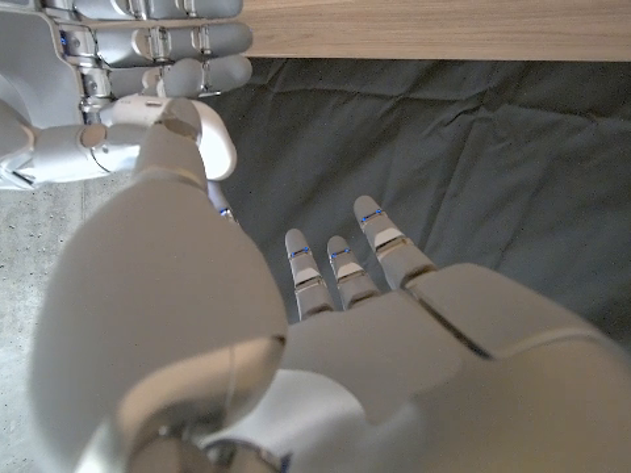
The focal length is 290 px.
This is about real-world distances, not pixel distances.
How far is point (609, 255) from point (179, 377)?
1.825ft

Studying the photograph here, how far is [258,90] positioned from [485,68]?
42.2cm

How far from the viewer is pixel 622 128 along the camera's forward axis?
0.403m

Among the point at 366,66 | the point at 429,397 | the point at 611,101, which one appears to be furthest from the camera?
the point at 366,66

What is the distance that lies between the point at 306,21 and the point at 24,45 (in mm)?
368

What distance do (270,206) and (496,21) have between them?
1.529 ft

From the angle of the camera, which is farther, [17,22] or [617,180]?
[617,180]

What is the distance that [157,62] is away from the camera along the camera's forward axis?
6.91 inches

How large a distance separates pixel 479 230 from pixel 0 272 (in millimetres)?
1018

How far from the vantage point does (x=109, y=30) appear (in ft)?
0.535

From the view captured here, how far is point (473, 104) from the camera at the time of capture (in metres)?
0.466

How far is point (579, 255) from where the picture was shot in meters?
0.439

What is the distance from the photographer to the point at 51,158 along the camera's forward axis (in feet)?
0.401

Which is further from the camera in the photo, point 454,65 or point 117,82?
point 454,65

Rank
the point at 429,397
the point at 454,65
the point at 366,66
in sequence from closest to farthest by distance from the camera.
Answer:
1. the point at 429,397
2. the point at 454,65
3. the point at 366,66

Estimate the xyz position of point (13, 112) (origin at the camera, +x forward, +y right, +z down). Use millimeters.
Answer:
(126, -144, -54)

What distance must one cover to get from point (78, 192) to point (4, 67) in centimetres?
73.4

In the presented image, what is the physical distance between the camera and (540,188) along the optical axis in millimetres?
447

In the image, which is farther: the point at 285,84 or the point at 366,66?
the point at 285,84

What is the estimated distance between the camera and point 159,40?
170mm

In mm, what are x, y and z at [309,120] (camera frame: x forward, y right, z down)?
(593, -15, -213)

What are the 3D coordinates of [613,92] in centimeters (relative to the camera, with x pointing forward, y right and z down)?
(40.1, 35.8, -16.0)

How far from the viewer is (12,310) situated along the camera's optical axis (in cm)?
65.4
